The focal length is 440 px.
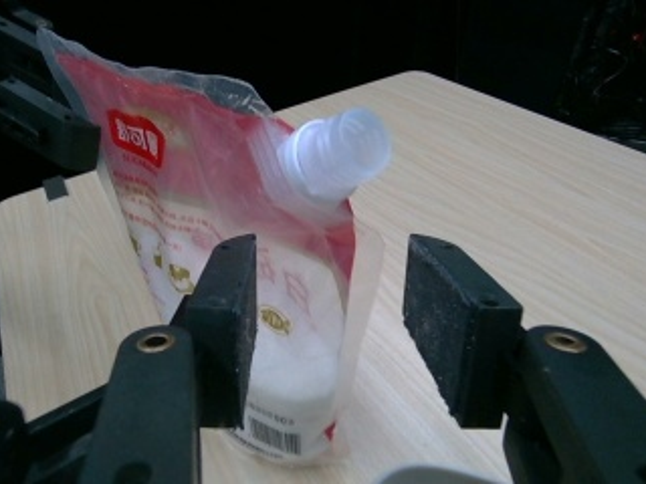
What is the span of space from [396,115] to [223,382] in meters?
0.529

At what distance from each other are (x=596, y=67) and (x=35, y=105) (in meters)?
1.971

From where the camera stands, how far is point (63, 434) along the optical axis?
0.192ft

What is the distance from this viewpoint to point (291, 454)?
20.7 cm

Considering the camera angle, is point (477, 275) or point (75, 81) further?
point (75, 81)

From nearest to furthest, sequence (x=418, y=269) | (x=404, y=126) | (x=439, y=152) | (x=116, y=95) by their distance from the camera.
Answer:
(x=418, y=269) < (x=116, y=95) < (x=439, y=152) < (x=404, y=126)

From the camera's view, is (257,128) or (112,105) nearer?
(257,128)

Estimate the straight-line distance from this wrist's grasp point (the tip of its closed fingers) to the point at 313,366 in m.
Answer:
0.072

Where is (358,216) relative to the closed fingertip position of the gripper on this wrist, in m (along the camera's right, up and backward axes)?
(0.030, 0.029, -0.290)

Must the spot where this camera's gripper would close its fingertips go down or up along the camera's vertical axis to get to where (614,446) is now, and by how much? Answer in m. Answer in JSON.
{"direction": "down", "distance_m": 0.016}

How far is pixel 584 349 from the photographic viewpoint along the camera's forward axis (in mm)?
68

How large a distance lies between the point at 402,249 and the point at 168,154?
0.816ft

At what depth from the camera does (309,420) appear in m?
0.188

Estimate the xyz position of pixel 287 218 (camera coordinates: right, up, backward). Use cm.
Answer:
(-1.1, 0.7, -13.7)

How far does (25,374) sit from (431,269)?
0.304 meters

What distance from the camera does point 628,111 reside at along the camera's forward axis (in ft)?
5.688

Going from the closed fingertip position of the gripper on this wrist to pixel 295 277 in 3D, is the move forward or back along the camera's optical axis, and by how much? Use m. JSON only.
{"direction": "forward", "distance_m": 0.037}

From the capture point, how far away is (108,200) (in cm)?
43.2

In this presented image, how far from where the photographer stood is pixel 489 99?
23.04 inches

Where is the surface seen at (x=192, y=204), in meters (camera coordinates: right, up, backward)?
(-0.048, 0.014, -0.159)

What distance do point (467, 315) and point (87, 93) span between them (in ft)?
0.534

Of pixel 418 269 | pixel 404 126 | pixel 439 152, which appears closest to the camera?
pixel 418 269

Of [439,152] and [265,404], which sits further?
[439,152]

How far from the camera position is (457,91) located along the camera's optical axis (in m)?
0.612

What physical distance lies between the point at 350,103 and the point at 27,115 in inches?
18.58

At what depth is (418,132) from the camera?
523 millimetres

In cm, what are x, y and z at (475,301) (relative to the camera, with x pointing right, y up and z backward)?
(2.5, -1.0, -7.4)
